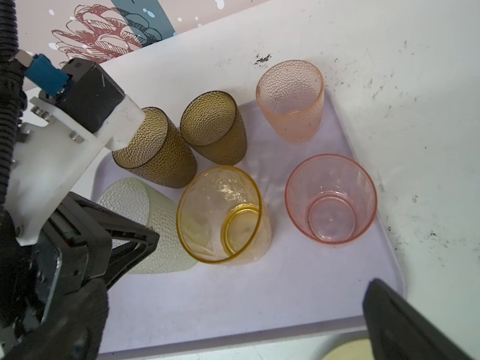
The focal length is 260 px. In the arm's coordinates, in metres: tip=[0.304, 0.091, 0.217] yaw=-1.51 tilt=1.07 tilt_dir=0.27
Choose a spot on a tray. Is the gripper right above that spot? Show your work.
Tray: at (207, 307)
Where the gripper would land: (309, 308)
Gap right in the image ≈ -0.109 m
Gap up in the image ≈ 0.003 m
Image right, in the arm's axes = (cos(yaw), sin(yaw)) = (cos(-1.51), sin(-1.51)) = (0.061, -0.998)
Image up, in the arm's axes = (-sin(yaw), cos(yaw)) = (0.998, 0.061)
Move = gap right × image right + gap up × image up = -0.109 × (0.061, -0.998) + 0.003 × (0.998, 0.061) = (-0.004, 0.109) m
Goal = tip + move = (0.304, 0.091) + (-0.004, 0.109) = (0.300, 0.200) m
Length of the move = √((-0.004)² + 0.109²) = 0.109 m
Lined up (within 0.02 m)? 0.109 ≥ 0.02, so no
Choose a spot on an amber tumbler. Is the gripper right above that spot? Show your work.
Amber tumbler: at (158, 157)
Where the gripper would land: (309, 308)
Gap right in the image ≈ -0.129 m
Gap up in the image ≈ 0.134 m
Image right, in the arm's axes = (cos(yaw), sin(yaw)) = (cos(-1.51), sin(-1.51)) = (0.061, -0.998)
Image up, in the arm's axes = (-sin(yaw), cos(yaw)) = (0.998, 0.061)
Move = gap right × image right + gap up × image up = -0.129 × (0.061, -0.998) + 0.134 × (0.998, 0.061) = (0.126, 0.137) m
Goal = tip + move = (0.304, 0.091) + (0.126, 0.137) = (0.430, 0.228) m
Length of the move = √(0.126² + 0.137²) = 0.186 m
Lined up (within 0.02 m)? 0.186 ≥ 0.02, so no
